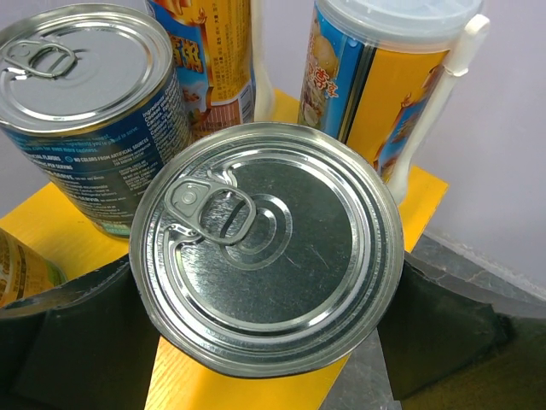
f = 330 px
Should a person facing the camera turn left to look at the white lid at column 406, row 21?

Yes

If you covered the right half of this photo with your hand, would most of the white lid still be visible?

No

